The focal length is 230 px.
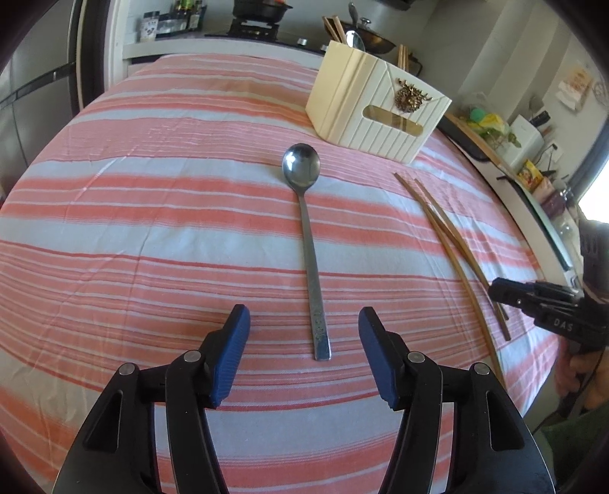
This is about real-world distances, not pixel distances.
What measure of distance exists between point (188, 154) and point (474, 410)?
24.9cm

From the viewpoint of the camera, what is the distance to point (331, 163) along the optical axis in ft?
0.774

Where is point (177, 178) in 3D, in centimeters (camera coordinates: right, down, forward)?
(-10.1, -5.9, 16.3)

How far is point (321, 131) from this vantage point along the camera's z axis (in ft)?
0.870

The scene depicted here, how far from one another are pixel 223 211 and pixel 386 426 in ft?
0.579

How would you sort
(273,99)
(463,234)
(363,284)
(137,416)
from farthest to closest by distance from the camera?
(273,99)
(463,234)
(363,284)
(137,416)

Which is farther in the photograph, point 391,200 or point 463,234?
point 463,234

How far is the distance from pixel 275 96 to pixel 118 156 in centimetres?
25.9

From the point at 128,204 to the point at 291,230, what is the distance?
0.125 m

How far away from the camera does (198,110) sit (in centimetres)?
23.3

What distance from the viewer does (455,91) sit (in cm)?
69.1

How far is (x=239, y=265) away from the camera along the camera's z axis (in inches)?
5.47

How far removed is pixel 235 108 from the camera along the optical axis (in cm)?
25.7

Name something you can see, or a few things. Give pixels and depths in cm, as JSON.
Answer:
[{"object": "steel spoon", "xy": [309, 243], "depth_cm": 16.4}, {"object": "striped tablecloth", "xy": [152, 212], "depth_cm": 13.9}, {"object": "cream utensil box", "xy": [375, 108], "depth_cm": 22.7}]

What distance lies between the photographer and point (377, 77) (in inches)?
7.59

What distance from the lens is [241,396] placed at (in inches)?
3.78

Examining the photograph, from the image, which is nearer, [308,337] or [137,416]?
[137,416]

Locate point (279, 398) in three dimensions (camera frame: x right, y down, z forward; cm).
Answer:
(-1.1, 7.4, 10.0)
